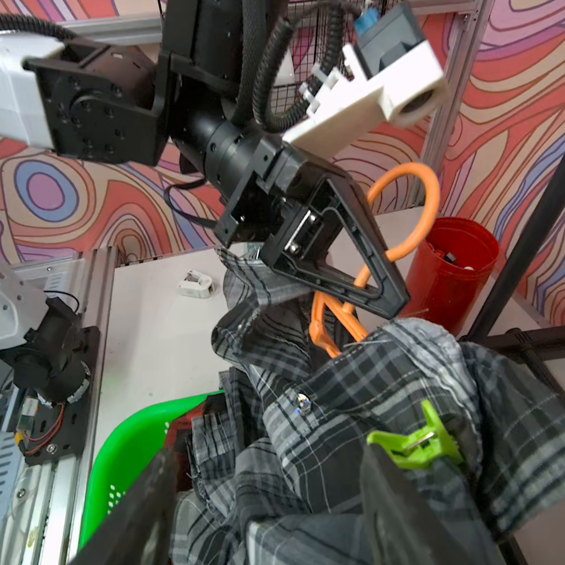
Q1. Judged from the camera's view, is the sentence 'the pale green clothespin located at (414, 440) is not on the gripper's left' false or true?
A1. true

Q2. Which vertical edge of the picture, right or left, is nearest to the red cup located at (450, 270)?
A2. right

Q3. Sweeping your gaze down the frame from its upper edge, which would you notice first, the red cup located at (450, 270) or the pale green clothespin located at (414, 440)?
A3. the red cup

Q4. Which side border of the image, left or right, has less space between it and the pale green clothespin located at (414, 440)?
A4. right

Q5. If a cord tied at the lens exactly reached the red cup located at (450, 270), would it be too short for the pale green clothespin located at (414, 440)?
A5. no

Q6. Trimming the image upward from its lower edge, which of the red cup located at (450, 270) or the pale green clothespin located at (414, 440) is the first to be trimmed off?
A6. the pale green clothespin

